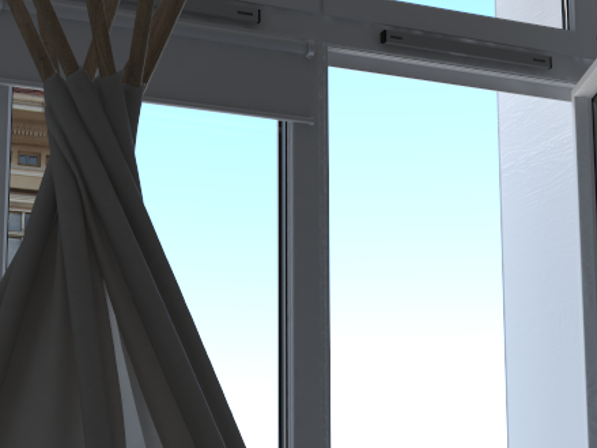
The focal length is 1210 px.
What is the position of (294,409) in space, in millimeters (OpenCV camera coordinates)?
(-7, 319, 2060)

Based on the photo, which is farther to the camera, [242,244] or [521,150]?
[521,150]

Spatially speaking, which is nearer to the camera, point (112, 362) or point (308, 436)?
point (112, 362)

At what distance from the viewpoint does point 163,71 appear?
2092 mm

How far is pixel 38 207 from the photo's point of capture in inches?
45.7

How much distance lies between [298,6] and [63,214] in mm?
1192

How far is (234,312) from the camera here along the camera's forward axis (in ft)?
6.80

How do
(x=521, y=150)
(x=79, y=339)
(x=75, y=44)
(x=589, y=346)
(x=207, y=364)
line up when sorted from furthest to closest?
(x=521, y=150) → (x=589, y=346) → (x=75, y=44) → (x=207, y=364) → (x=79, y=339)

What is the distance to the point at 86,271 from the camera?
1.09m

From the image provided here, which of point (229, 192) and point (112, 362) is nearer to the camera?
point (112, 362)

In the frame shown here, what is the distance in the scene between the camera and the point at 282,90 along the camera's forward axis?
2.17 meters

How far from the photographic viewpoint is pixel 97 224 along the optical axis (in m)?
1.15

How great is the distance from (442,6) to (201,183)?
2.07ft

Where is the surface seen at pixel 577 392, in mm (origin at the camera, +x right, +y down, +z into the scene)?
(568, 344, 2451)

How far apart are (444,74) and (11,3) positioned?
1288mm

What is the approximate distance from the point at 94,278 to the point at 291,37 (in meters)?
1.17

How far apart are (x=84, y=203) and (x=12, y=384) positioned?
19 centimetres

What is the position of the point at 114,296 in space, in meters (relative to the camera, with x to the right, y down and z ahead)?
(-0.17, 0.07, 1.11)

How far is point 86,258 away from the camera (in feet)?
3.63

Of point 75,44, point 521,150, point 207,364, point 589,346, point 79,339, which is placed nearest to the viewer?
point 79,339

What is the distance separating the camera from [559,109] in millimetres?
2615

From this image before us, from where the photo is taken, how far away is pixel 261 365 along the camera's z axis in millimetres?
2069

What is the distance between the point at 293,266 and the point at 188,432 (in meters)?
1.06
